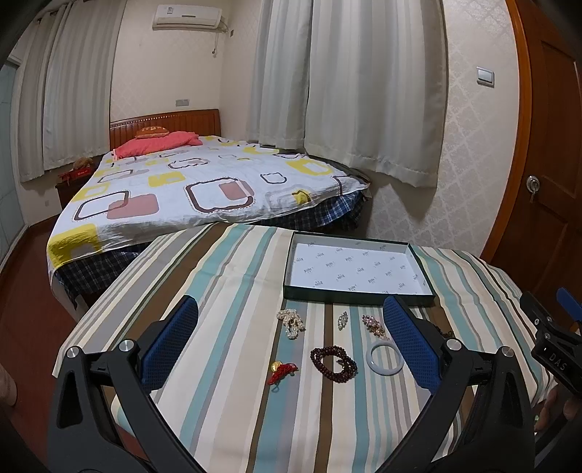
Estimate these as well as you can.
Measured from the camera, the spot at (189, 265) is 0.49 meters away.
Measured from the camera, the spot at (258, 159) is 1.31 meters away.
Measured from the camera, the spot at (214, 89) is 2.29 meters away.
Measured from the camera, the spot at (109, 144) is 1.69 meters away.
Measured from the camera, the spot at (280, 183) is 0.99 meters away.
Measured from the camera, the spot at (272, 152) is 1.53 meters away.
